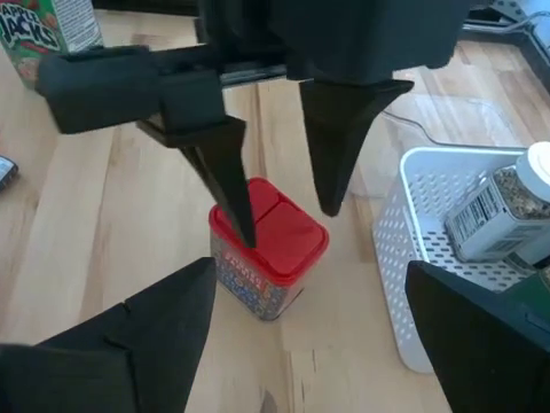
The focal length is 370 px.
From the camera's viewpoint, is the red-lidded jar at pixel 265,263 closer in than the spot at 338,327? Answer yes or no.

Yes

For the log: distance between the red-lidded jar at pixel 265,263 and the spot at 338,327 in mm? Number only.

102

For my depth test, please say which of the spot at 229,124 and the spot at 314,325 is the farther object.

spot at 314,325

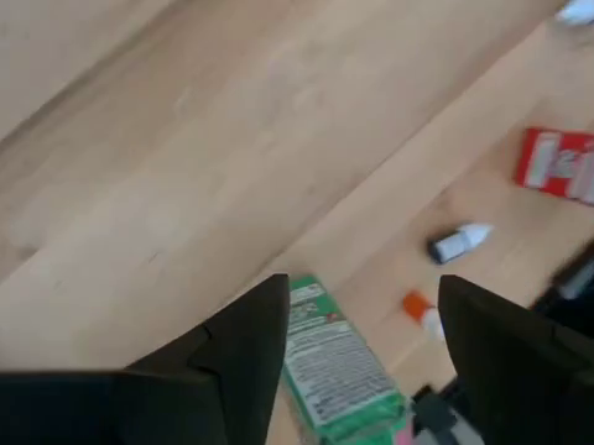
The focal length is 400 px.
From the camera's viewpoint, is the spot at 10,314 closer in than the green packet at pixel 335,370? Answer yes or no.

No

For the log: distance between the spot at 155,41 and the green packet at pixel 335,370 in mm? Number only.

174

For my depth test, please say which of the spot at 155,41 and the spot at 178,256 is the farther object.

spot at 178,256

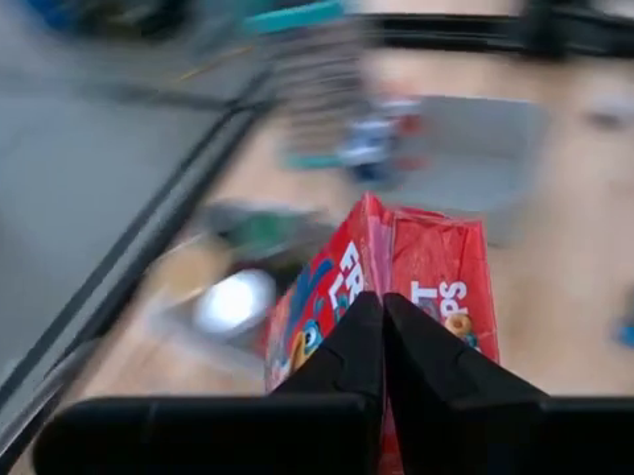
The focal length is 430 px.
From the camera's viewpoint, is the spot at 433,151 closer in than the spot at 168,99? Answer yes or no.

Yes

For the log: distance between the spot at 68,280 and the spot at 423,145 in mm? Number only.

1687

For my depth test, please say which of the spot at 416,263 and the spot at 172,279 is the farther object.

spot at 172,279

